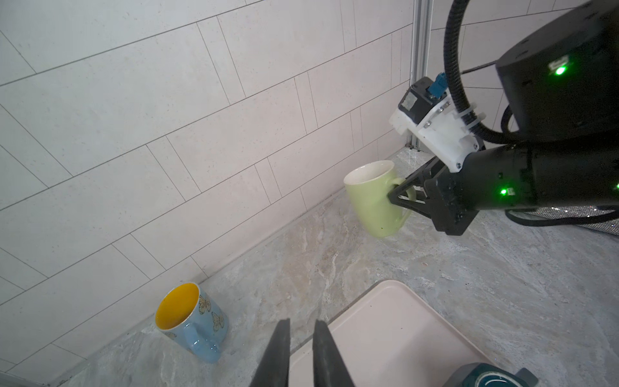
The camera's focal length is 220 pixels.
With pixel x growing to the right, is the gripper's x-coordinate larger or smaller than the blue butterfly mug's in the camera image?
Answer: Larger
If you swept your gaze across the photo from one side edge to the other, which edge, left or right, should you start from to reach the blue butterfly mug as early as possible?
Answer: Left
